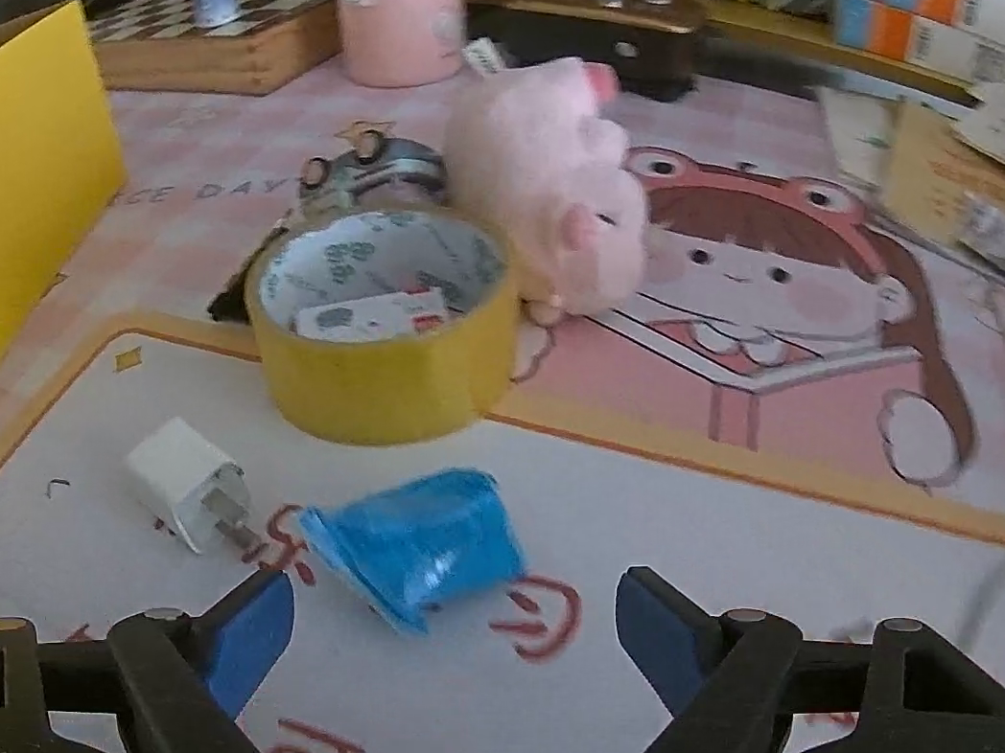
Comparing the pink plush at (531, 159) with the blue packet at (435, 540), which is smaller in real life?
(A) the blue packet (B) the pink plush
A
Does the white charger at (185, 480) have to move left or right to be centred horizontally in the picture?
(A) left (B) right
B
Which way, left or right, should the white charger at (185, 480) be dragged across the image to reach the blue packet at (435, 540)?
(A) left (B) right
B
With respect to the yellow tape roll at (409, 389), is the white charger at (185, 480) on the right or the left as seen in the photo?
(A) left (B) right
A
